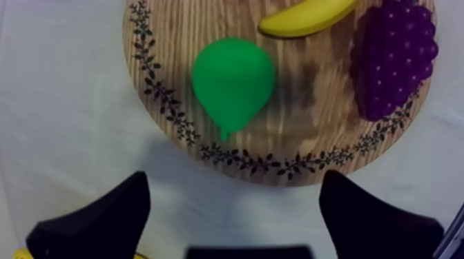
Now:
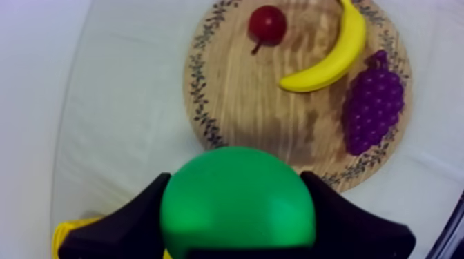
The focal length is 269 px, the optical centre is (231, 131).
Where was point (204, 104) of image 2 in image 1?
[155, 70]
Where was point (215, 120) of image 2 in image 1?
[174, 91]
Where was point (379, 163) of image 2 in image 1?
[401, 128]
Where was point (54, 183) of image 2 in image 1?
[9, 192]
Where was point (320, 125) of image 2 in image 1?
[322, 82]
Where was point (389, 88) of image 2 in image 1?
[420, 27]
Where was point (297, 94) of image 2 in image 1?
[286, 40]
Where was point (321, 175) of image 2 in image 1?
[328, 152]
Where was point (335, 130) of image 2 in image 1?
[343, 87]
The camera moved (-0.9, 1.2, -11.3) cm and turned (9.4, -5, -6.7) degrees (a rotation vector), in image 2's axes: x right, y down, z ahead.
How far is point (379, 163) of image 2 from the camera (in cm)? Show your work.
Same point in image 1: (401, 128)
Lens distortion: too large to triangulate
Estimated depth ≈ 33.7 cm
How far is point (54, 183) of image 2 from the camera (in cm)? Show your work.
Same point in image 1: (9, 192)
Lens distortion: too large to triangulate
Estimated depth ≈ 50.0 cm
